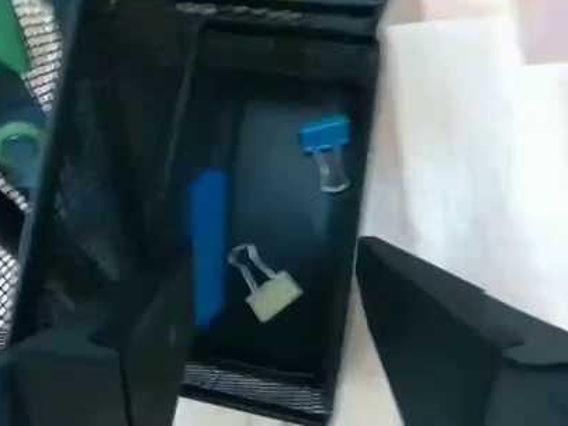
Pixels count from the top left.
**Is the blue clip at 324,144 located up or down from the pale clip at 262,288, as seen in the picture?**
up

**Do the jaws appear to the left of the blue clip at 324,144?**
Yes.

